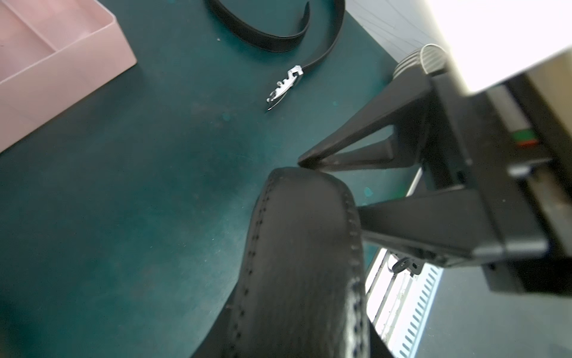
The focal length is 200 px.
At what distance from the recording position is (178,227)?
0.894 ft

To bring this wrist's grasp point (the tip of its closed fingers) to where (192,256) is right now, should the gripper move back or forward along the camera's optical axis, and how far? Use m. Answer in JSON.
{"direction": "forward", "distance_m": 0.175}

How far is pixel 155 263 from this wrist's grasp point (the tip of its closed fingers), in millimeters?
238

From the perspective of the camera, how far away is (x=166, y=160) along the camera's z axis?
0.934 ft

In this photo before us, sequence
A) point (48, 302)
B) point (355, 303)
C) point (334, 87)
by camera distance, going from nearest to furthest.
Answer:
point (355, 303), point (48, 302), point (334, 87)

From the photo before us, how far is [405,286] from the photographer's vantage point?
1.151 ft

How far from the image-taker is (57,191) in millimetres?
244

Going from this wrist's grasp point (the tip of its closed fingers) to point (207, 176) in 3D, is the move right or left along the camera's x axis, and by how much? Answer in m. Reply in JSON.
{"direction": "left", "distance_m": 0.112}

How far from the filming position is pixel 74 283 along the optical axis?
0.758 feet

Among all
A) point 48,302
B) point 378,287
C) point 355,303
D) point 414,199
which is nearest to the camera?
point 355,303

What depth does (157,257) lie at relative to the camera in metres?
0.259

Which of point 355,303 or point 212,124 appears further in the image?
point 212,124

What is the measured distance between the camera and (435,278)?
371 mm

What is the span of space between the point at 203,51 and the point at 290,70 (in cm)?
14.8

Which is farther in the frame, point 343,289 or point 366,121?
point 366,121

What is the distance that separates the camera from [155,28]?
0.318 m

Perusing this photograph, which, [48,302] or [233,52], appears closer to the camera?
[48,302]

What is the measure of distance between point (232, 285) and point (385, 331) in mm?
260

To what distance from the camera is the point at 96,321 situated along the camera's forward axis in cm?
23.0

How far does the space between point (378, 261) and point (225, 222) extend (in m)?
0.266

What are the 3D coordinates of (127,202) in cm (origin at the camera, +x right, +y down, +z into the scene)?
(-20.5, 3.4, 26.1)

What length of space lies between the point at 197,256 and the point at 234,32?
34.9 cm

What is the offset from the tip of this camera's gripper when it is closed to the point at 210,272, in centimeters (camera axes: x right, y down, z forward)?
(-10.0, 7.3, 17.7)

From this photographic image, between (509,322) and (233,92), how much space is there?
67.3cm

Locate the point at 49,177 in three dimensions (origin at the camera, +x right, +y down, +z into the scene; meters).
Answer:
(-0.288, 0.003, 0.244)

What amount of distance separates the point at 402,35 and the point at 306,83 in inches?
10.82

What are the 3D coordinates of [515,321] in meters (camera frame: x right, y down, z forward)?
(0.469, 0.278, 0.404)
